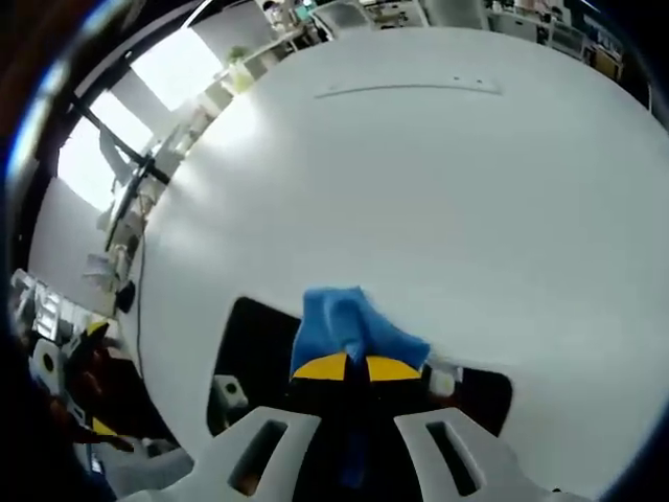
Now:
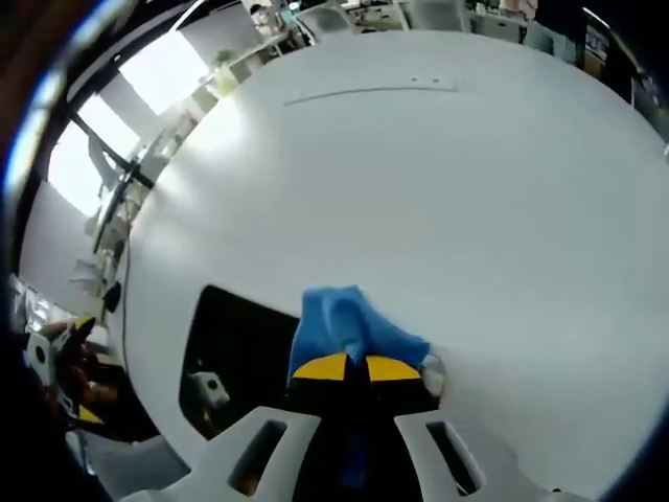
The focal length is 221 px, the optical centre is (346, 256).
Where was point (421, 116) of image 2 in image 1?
[451, 115]
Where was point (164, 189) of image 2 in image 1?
[180, 185]
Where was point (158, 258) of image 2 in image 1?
[172, 256]
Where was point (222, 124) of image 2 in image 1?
[238, 120]
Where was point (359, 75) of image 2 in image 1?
[381, 72]
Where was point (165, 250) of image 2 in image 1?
[180, 248]
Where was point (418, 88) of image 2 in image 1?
[444, 86]
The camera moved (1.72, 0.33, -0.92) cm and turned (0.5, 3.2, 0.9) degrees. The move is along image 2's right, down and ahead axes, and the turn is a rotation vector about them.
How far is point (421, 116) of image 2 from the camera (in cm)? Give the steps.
Match in image 1: (451, 115)
Lens distortion: too large to triangulate
Depth by eye ≈ 20.8 cm
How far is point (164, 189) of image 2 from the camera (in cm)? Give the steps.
Match in image 1: (180, 185)
Lens distortion: too large to triangulate
Depth by eye ≈ 38.3 cm
